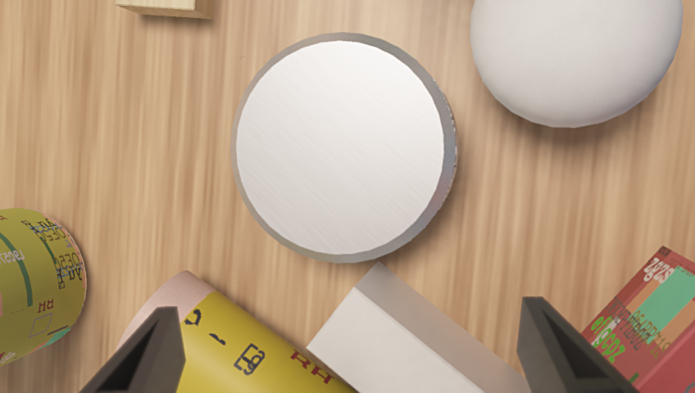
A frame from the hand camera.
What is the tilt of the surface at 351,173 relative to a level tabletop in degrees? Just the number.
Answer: 0
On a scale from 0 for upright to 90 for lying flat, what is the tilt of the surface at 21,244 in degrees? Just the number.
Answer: 0
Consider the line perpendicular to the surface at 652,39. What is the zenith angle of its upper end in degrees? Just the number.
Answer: 38
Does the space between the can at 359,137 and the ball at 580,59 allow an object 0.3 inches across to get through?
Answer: yep
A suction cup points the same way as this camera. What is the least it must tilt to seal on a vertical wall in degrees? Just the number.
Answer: 77
